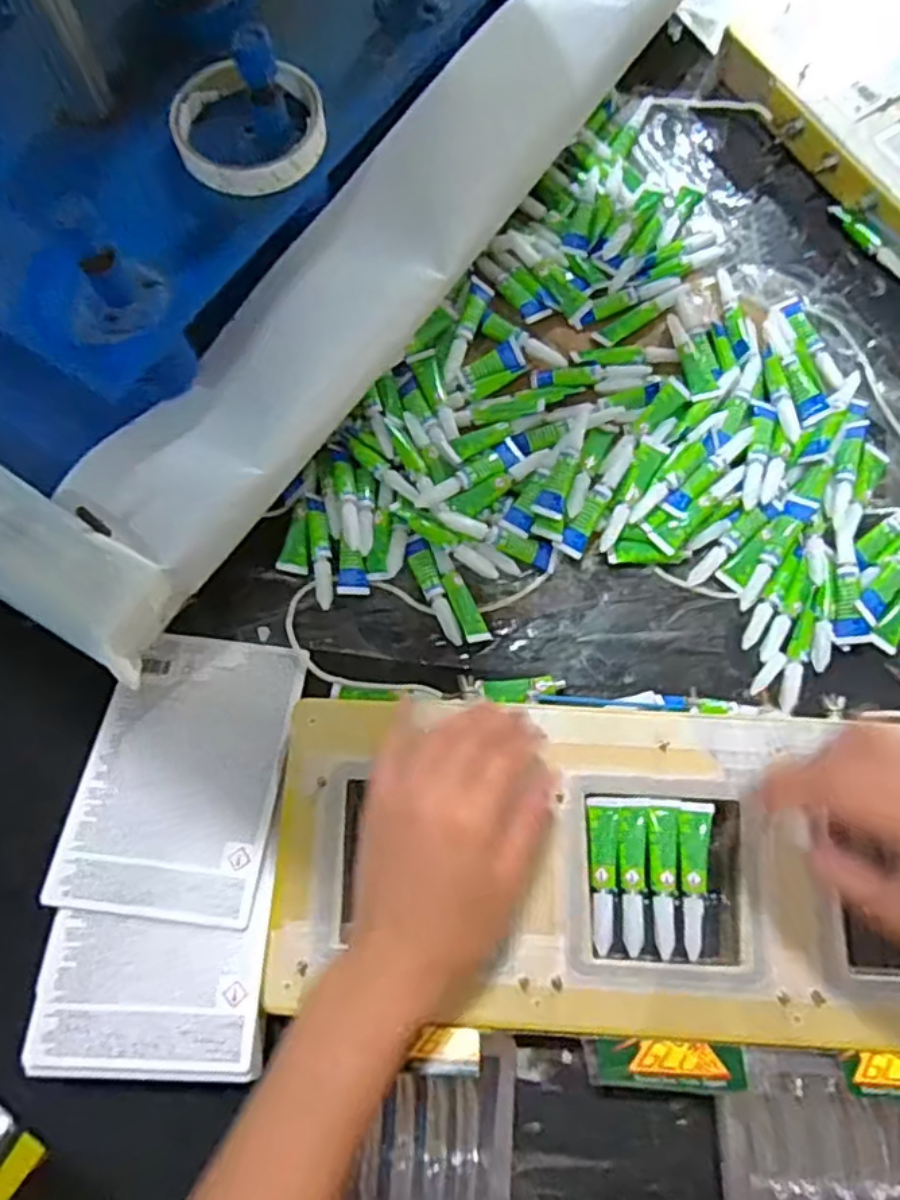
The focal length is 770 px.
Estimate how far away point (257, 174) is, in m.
0.428
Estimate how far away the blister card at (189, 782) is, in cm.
45.6
